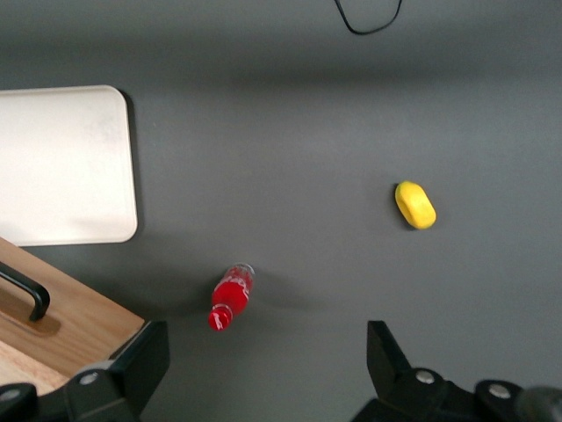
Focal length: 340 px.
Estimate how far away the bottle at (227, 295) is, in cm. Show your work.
Real size ≈ 5.0 cm
Edges: (215, 289), (246, 304)
Size in pixels = √((246 - 215)² + (304 - 289)²) = 34 px
Depth = focal length × real size / size in pixels = 340 × 5.0 / 34 = 50.0 cm
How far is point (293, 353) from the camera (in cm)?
63.1
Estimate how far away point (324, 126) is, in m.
0.586
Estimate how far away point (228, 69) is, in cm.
57.7
